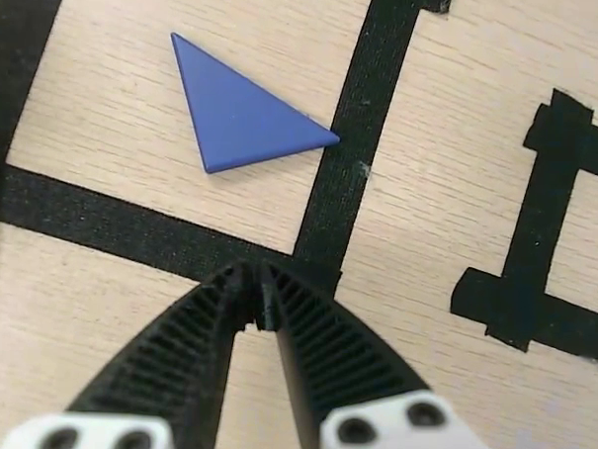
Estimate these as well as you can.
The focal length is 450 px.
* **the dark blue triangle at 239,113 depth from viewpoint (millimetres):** 149
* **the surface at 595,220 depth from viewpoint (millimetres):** 179
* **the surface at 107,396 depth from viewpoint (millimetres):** 84
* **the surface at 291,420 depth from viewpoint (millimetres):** 160
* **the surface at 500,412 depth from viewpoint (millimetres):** 172
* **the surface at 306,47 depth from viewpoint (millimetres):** 161
